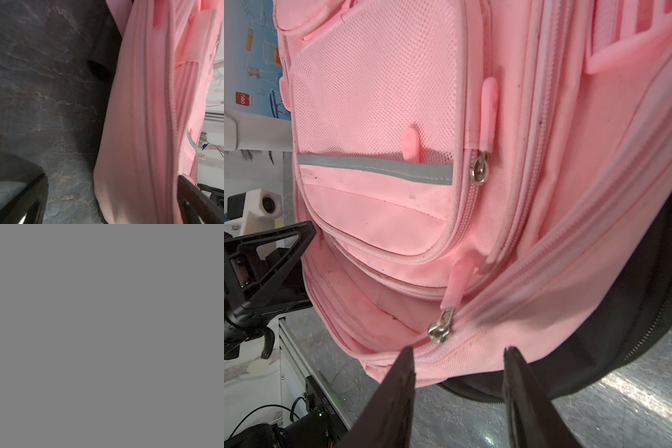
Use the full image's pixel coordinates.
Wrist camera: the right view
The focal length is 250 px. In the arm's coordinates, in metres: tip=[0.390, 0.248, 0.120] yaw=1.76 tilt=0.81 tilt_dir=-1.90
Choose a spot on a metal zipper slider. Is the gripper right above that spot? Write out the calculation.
Metal zipper slider: pixel (438, 330)
Spot straight below the gripper: (489, 339)
Error right in the image ≈ -0.018 m
Error up in the image ≈ 0.002 m
Image right, in the arm's axes = (cos(yaw), sin(yaw)) = (cos(1.76), sin(1.76)) = (-0.188, 0.982)
Image up, in the arm's axes = (-sin(yaw), cos(yaw)) = (-0.982, -0.188)
Move = error right × image right + error up × image up = -0.018 × (-0.188, 0.982) + 0.002 × (-0.982, -0.188) = (0.001, -0.018) m
Goal = tip + move = (0.390, 0.248) + (0.001, -0.018) = (0.391, 0.230) m
Distance to move = √(0.001² + (-0.018)²) = 0.018 m
Lined up (within 0.02 m)? 0.018 < 0.02, so yes
